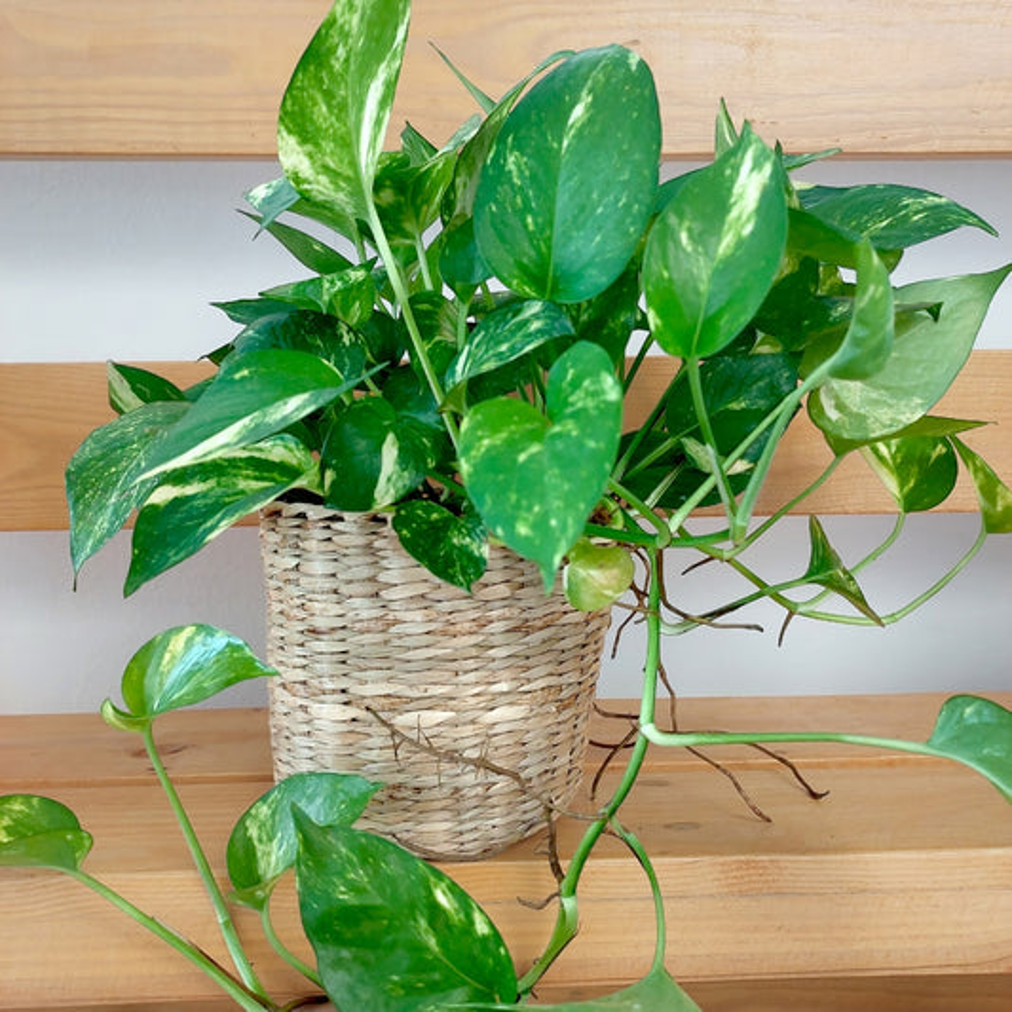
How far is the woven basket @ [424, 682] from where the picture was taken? It's roughly 101.0 cm from the lens.
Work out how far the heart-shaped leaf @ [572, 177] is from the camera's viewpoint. Somewhere near 85.5 cm.
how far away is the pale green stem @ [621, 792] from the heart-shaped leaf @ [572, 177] Just about 29.9 cm.
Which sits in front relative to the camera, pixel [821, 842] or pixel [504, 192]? Looks like pixel [504, 192].
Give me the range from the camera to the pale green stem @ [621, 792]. Roughly 93.3 cm from the viewpoint.
